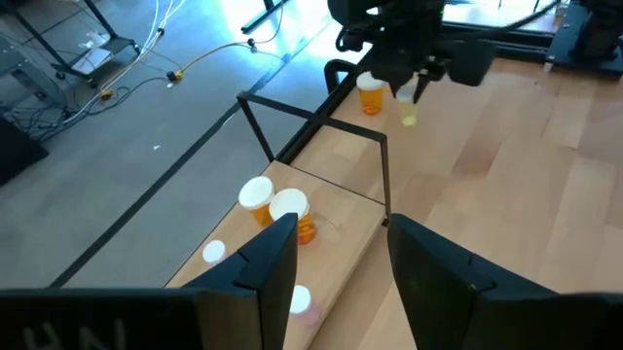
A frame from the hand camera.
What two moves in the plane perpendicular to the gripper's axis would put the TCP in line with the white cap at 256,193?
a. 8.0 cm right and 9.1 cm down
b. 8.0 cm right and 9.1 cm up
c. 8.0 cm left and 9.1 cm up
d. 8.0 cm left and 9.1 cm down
d

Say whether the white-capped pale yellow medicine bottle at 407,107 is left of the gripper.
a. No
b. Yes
a

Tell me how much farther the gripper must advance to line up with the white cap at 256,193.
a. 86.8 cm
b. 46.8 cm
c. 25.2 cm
c

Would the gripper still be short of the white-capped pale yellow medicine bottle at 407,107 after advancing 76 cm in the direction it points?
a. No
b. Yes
a

